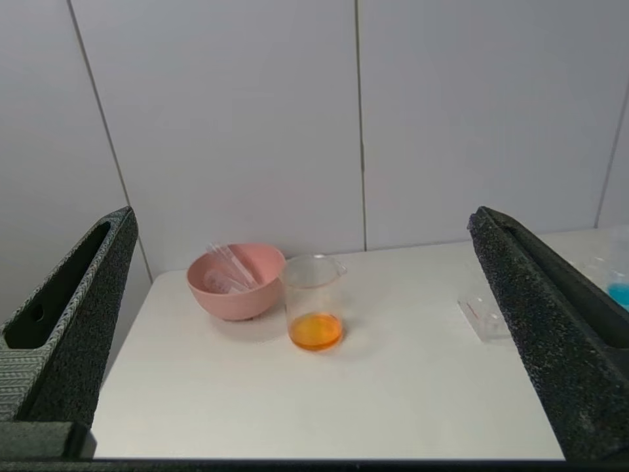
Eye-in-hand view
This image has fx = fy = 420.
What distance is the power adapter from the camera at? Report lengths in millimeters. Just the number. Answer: Power adapter not visible.
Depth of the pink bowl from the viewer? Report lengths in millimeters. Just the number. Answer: 678
